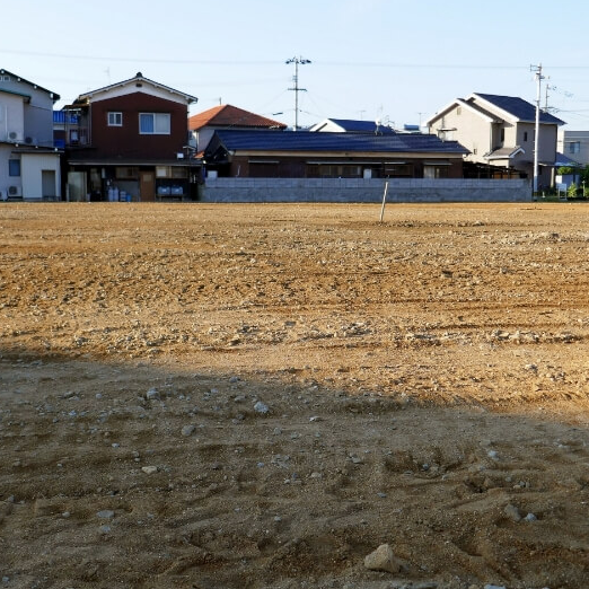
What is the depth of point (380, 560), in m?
3.45
